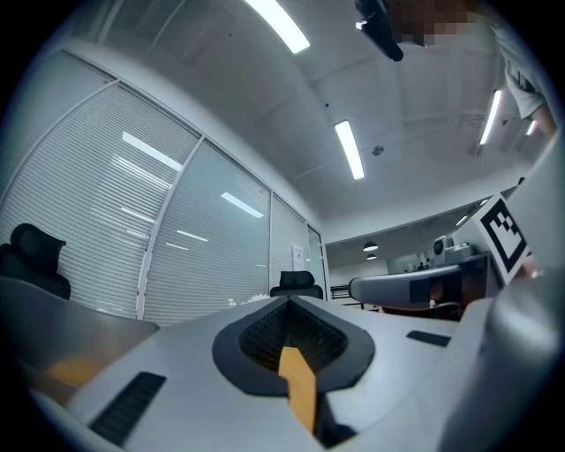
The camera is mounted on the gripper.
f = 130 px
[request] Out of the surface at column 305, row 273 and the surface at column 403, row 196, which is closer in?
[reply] The surface at column 305, row 273.
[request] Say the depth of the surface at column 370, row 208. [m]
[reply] ~3.00 meters.
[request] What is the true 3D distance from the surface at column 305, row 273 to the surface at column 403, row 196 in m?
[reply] ~3.28 meters.
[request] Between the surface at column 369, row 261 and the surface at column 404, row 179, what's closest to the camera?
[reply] The surface at column 404, row 179.
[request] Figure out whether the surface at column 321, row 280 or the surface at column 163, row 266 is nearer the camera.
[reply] The surface at column 163, row 266.
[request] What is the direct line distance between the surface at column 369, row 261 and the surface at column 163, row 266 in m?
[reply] ~6.82 meters.
